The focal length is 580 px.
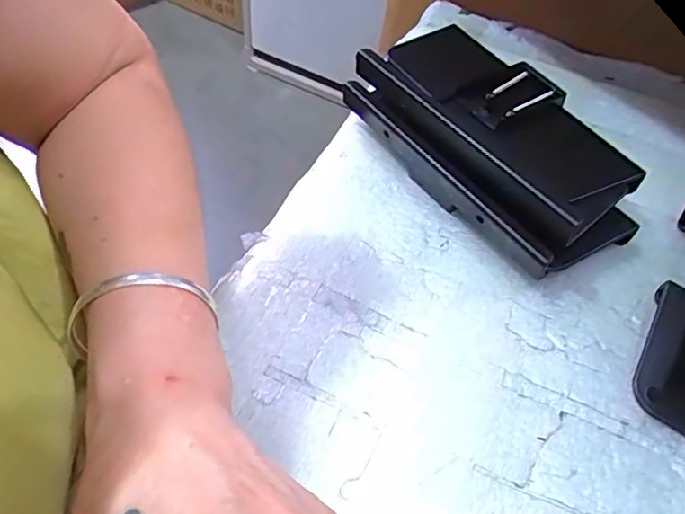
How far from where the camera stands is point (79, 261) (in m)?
0.23

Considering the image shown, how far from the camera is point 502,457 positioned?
0.833 ft

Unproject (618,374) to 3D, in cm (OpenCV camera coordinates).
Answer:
(13.5, 5.7, 28.2)

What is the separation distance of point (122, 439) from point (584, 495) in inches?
7.46

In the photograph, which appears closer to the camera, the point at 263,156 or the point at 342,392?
the point at 342,392

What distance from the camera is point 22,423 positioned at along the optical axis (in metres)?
0.21

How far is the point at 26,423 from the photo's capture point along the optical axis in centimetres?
21.2

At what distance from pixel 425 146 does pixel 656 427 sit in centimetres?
18.4

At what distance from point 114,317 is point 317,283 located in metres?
0.12

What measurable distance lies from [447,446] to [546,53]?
12.27 inches

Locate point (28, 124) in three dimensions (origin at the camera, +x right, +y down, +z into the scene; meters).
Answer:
(-0.142, -0.060, 0.262)

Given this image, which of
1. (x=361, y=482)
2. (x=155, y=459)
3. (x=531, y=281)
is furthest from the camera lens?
(x=531, y=281)

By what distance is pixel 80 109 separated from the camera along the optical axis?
0.849ft

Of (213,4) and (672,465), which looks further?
(213,4)

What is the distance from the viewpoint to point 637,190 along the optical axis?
1.128ft

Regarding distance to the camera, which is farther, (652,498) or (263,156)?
(263,156)

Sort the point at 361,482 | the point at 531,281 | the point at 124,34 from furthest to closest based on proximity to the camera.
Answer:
1. the point at 531,281
2. the point at 124,34
3. the point at 361,482

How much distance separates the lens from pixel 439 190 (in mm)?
333

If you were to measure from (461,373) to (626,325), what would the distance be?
94 millimetres

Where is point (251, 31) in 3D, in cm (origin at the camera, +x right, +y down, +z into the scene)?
(-27.7, -68.3, 175.5)

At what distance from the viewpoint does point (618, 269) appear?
1.051 ft

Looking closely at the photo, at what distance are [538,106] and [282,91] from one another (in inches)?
55.90

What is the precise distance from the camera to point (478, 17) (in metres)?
0.47
